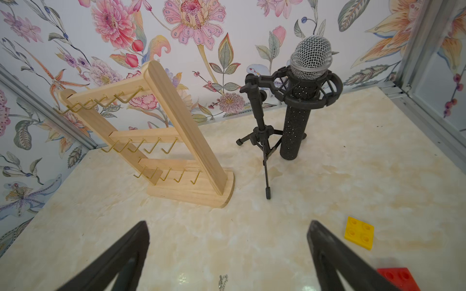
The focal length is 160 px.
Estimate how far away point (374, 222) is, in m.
0.254
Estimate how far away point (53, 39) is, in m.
0.475
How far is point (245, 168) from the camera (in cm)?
40.1
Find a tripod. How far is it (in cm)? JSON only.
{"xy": [302, 100], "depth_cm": 22.4}
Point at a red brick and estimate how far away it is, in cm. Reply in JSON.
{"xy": [398, 278], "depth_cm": 19.7}
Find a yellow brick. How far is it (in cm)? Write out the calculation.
Pixel: (359, 236)
Endpoints: (355, 243), (364, 222)
Apparent size = sqrt((364 - 355)^2 + (243 - 222)^2) = 23 px
Physical size ≈ 3.3 cm
Depth = focal length * physical size / apparent size = 160 * 3.3 / 23 = 23.0 cm
